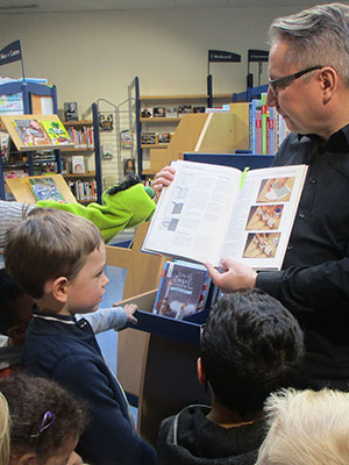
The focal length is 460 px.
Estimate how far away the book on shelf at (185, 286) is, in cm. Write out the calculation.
Endpoints: (189, 262), (176, 319)
Physical size ≈ 24.8 cm
Size in the image = √((189 - 176)² + (319 - 262)²) = 58 px
Distance = focal length × physical size / size in the image = 460 × 24.8 / 58 = 196.7 cm
